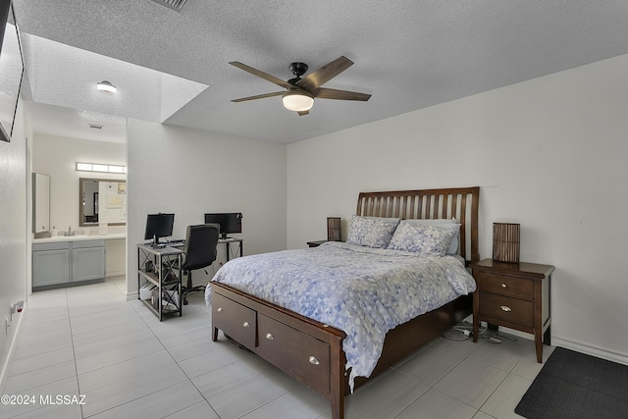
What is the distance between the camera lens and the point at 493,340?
9.32 ft

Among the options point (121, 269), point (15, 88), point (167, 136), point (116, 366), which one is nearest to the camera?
point (15, 88)

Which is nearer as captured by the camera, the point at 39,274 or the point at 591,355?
the point at 591,355

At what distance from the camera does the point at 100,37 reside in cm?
221

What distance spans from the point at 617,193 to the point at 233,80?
11.7ft

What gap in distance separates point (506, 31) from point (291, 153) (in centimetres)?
413

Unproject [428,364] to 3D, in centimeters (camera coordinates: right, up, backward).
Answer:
(95, -128, -243)

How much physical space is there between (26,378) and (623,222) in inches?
194

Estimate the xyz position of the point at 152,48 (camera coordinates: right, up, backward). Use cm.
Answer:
(-129, 129, -235)

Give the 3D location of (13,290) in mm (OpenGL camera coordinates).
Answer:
(-2738, -741, -2670)

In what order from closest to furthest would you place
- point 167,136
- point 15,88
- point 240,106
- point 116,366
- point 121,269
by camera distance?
point 15,88 → point 116,366 → point 240,106 → point 167,136 → point 121,269

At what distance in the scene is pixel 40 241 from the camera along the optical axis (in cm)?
449

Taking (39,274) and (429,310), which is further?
(39,274)

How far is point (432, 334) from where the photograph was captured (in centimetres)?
257

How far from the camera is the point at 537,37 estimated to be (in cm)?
221

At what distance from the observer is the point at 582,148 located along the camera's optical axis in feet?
8.65

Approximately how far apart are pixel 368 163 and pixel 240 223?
2387 mm

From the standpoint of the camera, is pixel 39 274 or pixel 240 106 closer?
pixel 240 106

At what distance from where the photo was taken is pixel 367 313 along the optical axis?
6.14 feet

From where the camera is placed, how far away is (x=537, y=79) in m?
2.88

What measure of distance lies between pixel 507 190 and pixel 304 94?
7.63ft

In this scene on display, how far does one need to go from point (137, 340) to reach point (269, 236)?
299cm

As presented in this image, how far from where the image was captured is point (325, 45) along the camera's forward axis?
230 centimetres
